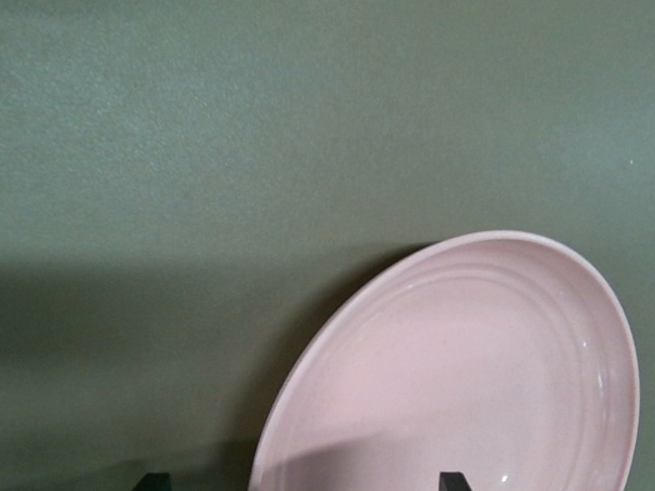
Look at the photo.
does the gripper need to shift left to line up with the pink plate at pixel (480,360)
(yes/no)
no
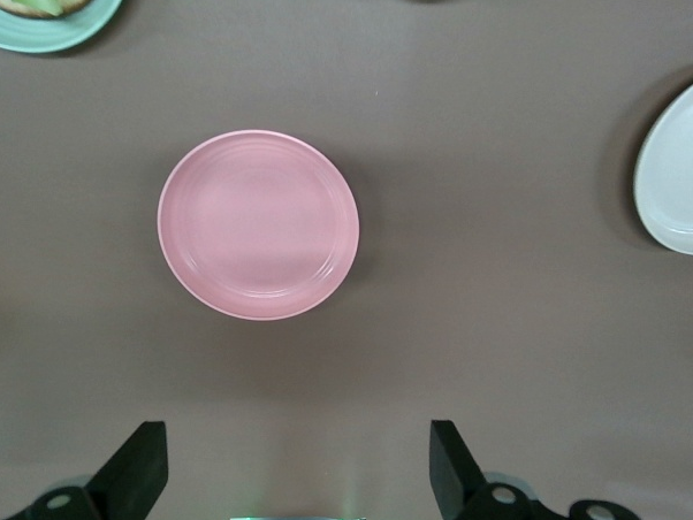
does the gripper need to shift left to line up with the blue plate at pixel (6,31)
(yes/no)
yes
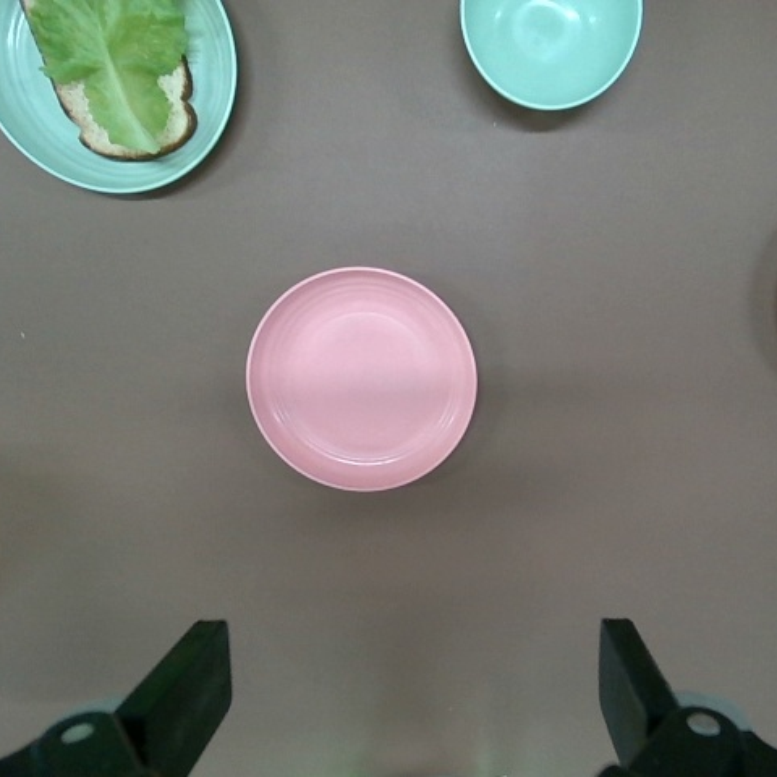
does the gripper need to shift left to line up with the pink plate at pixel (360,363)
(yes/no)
yes
